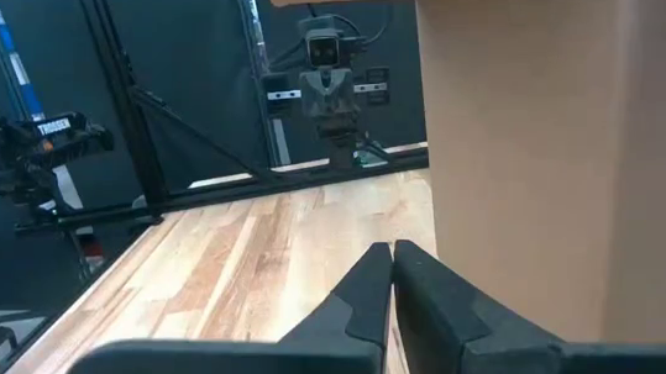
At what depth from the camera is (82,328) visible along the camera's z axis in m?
0.453

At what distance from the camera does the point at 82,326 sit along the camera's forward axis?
459mm

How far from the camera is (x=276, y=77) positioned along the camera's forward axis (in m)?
0.591

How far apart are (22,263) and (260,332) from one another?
7.192ft

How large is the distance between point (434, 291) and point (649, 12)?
13.0cm

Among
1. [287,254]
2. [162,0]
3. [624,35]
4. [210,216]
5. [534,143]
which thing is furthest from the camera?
[162,0]

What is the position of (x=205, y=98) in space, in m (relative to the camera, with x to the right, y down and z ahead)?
(-0.420, -0.295, 1.346)

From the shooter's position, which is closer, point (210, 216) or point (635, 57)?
point (635, 57)

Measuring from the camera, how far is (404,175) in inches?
29.14

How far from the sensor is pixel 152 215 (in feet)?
2.575

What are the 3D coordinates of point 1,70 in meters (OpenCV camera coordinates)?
(-1.262, -0.444, 1.575)

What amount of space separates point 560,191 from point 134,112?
28.90 inches

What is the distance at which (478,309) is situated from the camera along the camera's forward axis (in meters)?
0.066

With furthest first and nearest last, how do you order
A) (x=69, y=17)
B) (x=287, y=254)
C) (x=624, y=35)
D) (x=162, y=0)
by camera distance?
1. (x=69, y=17)
2. (x=162, y=0)
3. (x=287, y=254)
4. (x=624, y=35)

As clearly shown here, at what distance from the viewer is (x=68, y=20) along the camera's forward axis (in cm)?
151.0

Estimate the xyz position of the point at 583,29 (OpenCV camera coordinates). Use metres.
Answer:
(0.098, -0.062, 0.150)

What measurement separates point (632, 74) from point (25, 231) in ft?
3.221

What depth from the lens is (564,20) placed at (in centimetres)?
16.0

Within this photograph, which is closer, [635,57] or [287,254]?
[635,57]

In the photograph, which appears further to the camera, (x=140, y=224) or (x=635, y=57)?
(x=140, y=224)

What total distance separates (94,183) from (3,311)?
1.134 meters

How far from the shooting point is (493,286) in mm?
287

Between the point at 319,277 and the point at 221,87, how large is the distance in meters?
1.026
